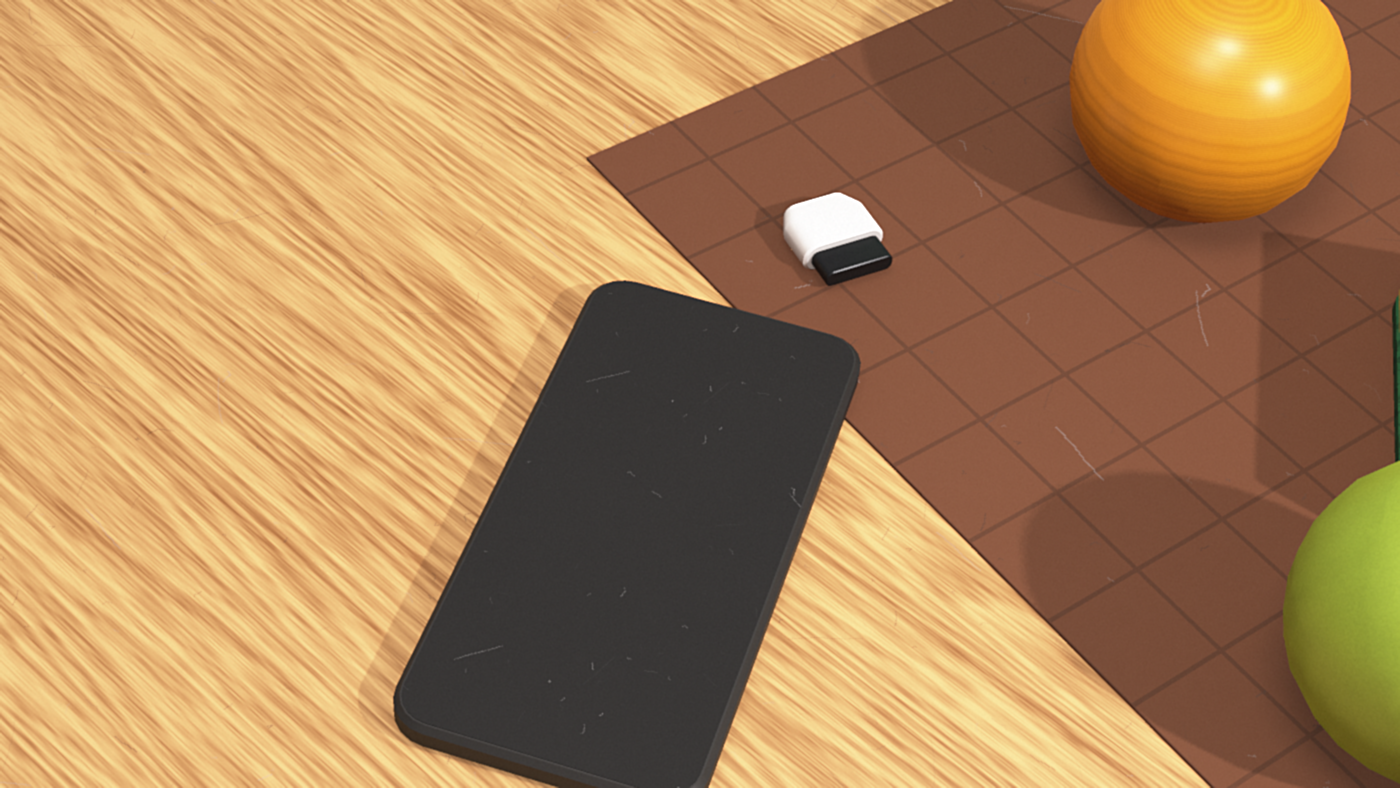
| the surface at (1042, 544) observed depth | 24.8 inches |
| greater camera distance (the surface at (1391, 709), the plug near (836, 238)) | The plug near (836, 238) |
| depth of the phone near (632, 546) | 24.0 inches |
| 3D dist the plug near (836, 238) to the phone near (632, 546) | 5.0 inches |
| range to the surface at (590, 303) | 26.2 inches |
| deeper of the surface at (557, 660) and the surface at (632, 114) | The surface at (632, 114) |
| the surface at (1350, 511) camera distance | 22.2 inches |
